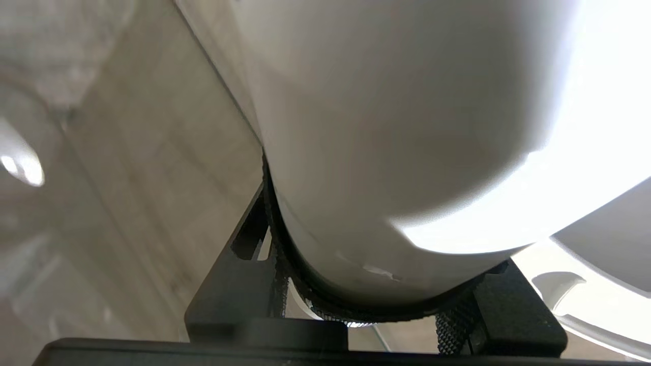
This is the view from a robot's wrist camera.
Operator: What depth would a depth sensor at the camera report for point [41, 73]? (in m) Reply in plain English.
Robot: The distance between the lens and point [41, 73] is 0.48m.
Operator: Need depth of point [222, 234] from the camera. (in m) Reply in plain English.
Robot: The distance between the camera and point [222, 234] comes out to 0.51m.
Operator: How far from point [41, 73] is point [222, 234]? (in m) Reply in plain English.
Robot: The segment joining point [222, 234] and point [41, 73] has a length of 0.35m.
